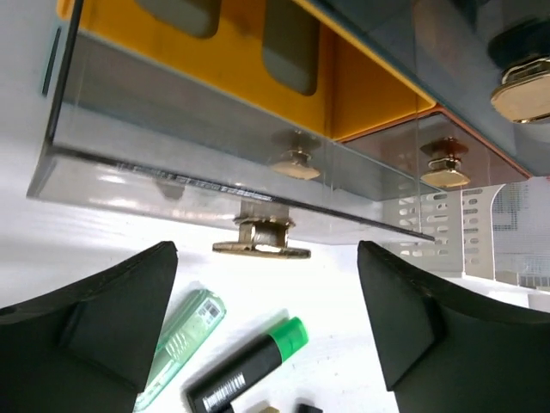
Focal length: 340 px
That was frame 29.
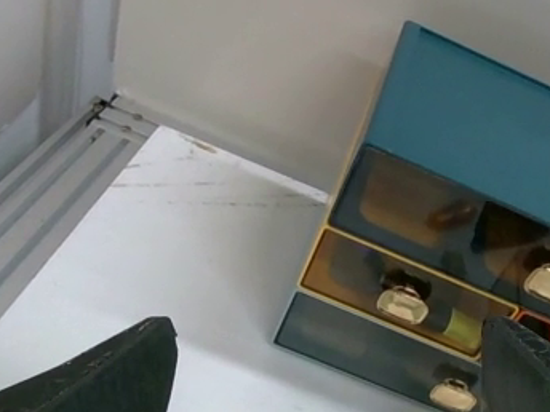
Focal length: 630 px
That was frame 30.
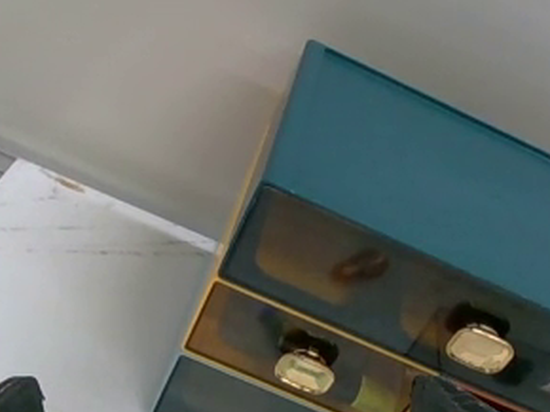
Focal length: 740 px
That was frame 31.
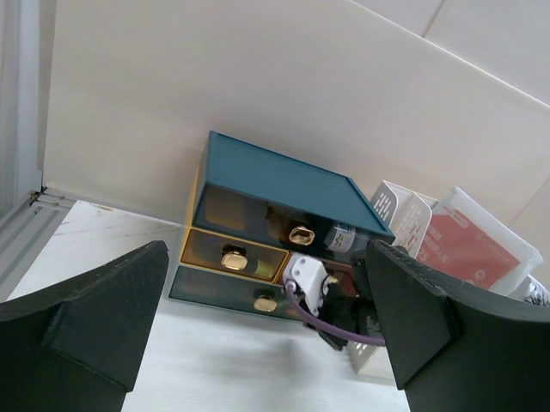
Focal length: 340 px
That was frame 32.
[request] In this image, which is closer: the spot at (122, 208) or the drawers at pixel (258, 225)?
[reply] the drawers at pixel (258, 225)
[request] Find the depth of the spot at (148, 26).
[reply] 59.1cm
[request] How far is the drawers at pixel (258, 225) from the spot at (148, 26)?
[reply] 41.3cm
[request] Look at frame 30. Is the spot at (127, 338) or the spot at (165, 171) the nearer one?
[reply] the spot at (127, 338)
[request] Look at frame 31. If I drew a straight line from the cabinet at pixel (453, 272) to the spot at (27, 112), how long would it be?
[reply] 49.3cm
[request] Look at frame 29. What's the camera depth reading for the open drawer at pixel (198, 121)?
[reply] 21.0cm
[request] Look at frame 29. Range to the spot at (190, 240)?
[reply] 24.3cm
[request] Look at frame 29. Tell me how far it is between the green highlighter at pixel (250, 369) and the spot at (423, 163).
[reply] 19.9cm
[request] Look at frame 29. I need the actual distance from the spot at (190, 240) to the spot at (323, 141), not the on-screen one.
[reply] 11.7cm
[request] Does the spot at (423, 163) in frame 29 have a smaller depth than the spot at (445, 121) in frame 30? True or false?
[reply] true
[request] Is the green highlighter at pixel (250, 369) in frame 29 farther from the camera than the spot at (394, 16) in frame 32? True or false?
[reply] false
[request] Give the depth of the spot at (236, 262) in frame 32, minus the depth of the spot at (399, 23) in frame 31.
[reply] -13.4cm
